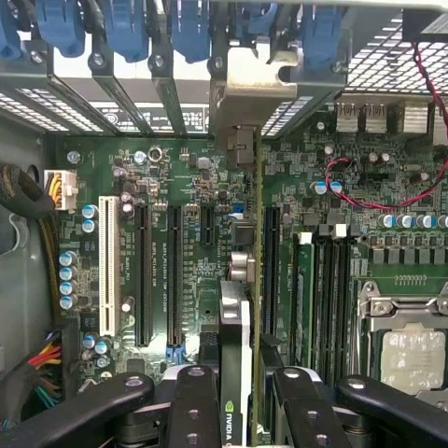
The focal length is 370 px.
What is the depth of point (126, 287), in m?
0.236
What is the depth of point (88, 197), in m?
0.233
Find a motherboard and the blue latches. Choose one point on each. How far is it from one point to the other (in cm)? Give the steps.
Motherboard: at (203, 187), depth: about 23.6 cm
Blue latches: at (193, 28), depth: about 11.2 cm
Difference in the image plane: about 3.5 cm
Depth difference = 23.6 - 11.2 = 12.4 cm
Straight-line distance = sqrt(difference in the image plane^2 + depth difference^2) = sqrt(3.5^2 + 12.4^2) = 12.9 cm
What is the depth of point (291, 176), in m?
0.237
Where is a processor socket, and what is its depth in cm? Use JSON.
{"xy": [412, 350], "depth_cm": 24.0}
